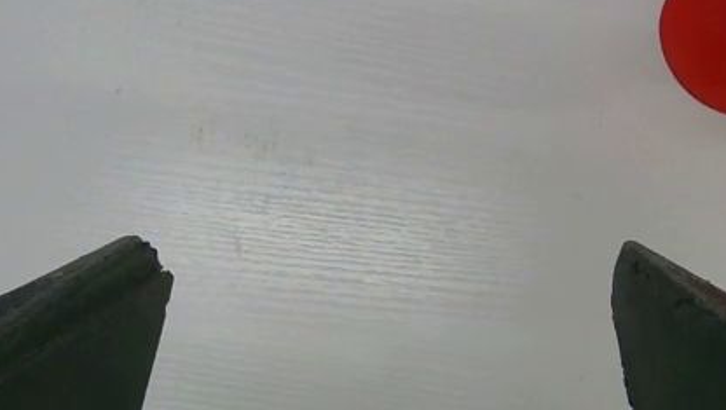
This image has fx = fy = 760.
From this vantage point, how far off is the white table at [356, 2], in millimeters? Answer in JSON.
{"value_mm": 334}

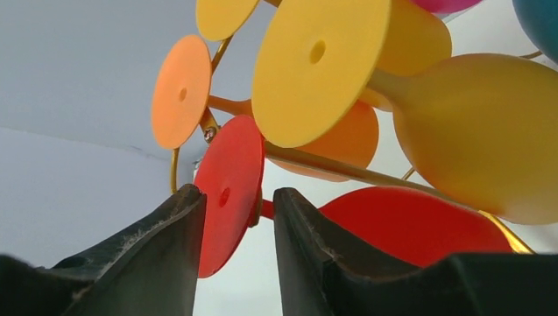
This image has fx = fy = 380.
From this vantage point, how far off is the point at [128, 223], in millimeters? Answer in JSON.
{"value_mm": 968}

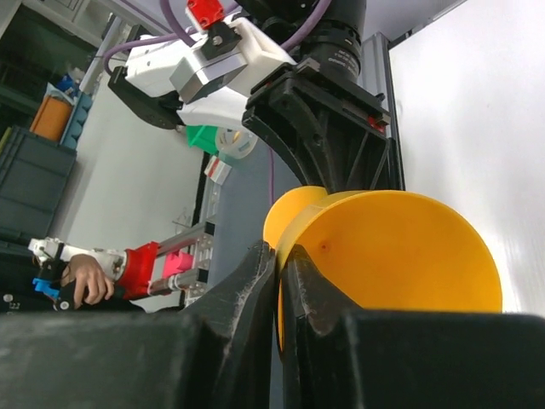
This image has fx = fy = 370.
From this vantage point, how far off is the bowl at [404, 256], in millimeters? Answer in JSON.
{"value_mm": 168}

